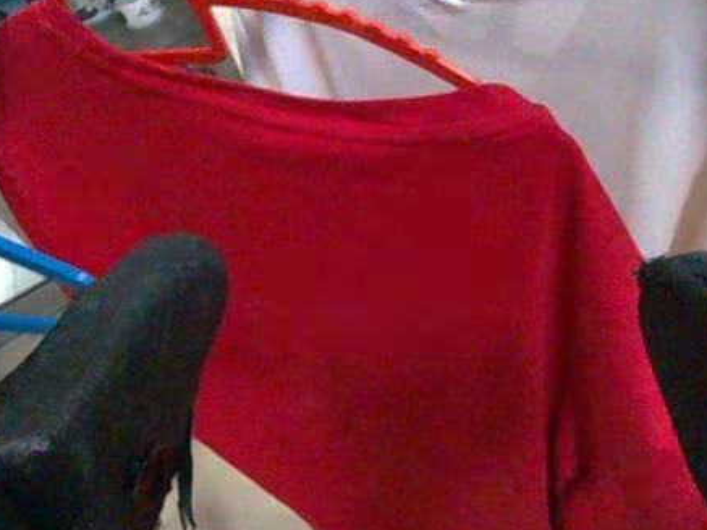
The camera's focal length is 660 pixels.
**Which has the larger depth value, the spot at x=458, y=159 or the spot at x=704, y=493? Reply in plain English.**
Probably the spot at x=458, y=159.

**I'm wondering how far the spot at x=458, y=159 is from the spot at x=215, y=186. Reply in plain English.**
roughly 115 mm

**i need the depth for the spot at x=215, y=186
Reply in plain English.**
300 mm.

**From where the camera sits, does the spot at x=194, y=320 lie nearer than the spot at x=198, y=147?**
yes

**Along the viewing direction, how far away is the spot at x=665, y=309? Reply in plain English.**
It's 93 mm away.

